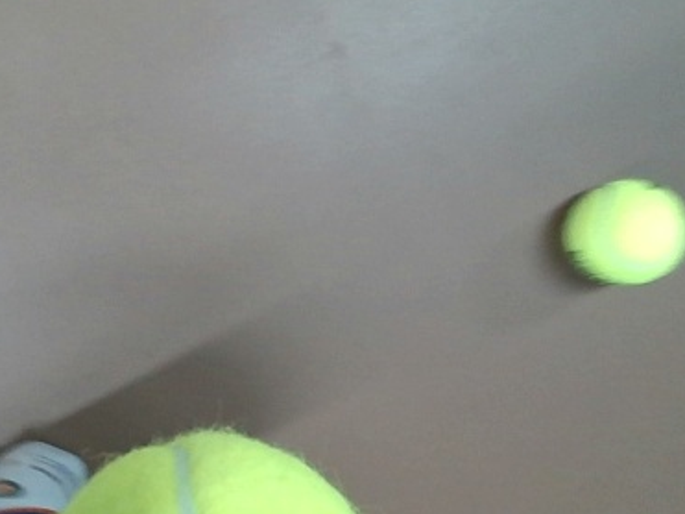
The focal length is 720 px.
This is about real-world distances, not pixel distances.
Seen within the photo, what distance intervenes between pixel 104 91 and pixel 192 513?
0.392 meters

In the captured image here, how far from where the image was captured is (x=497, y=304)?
19.94 inches

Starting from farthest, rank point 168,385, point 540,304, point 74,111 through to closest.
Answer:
point 540,304 → point 168,385 → point 74,111

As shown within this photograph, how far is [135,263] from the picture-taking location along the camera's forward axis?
1.528 ft

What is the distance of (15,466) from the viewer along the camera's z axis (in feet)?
1.330

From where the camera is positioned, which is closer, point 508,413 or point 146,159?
point 146,159

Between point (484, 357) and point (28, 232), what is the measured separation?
32.2cm

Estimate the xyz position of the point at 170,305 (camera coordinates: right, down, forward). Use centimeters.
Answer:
(-11.6, 3.3, 47.2)

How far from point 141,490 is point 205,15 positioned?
0.394 metres

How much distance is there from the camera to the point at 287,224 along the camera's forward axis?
478 millimetres

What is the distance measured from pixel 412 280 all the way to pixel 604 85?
0.178 metres

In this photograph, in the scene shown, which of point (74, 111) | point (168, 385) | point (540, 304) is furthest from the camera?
point (540, 304)

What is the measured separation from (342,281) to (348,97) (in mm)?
121

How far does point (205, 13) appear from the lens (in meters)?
0.455

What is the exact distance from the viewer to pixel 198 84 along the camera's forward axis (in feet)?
1.506

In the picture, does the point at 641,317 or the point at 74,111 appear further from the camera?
the point at 641,317

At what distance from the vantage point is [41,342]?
1.515ft

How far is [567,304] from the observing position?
51.4 cm

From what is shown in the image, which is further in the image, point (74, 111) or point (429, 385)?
point (429, 385)

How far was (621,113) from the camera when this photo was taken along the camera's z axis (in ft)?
1.652

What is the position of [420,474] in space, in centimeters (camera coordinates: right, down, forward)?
(5.5, 15.6, 51.3)

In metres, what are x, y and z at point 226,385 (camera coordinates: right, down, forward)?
(-0.081, 0.089, 0.484)

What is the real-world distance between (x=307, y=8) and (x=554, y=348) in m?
0.285
